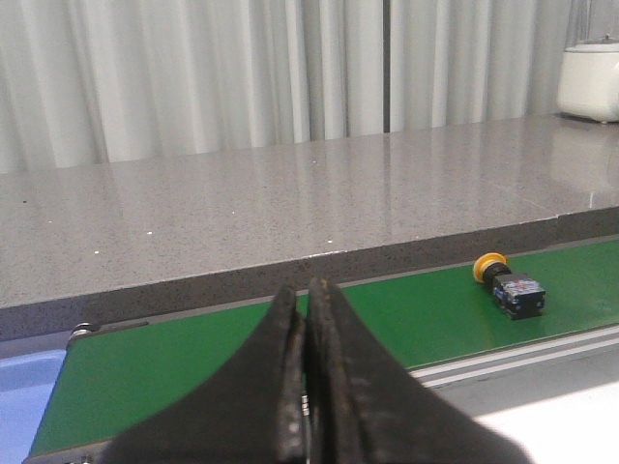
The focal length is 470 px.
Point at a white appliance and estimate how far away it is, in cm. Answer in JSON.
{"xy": [590, 70], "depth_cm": 114.9}
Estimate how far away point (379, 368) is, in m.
0.079
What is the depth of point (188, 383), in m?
0.412
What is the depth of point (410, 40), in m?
1.191
